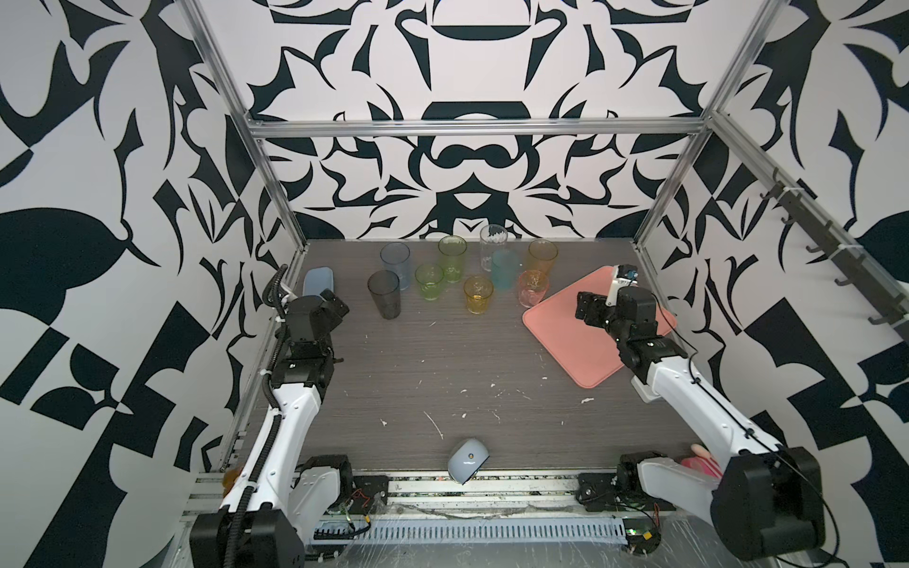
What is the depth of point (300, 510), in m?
0.511
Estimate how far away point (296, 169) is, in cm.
106.5
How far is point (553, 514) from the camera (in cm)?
73.3
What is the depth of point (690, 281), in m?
1.021
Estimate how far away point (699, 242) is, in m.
0.990
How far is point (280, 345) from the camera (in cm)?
60.1
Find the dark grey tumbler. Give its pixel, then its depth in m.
(384, 285), 0.954 m
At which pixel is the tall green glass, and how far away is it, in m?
(452, 248), 1.039 m
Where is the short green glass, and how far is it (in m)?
(425, 274), 1.052 m
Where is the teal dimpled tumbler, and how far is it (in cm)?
(506, 267), 106.9 cm
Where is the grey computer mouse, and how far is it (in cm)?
(469, 456), 71.4 cm
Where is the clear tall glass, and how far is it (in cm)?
(494, 239), 113.7 cm
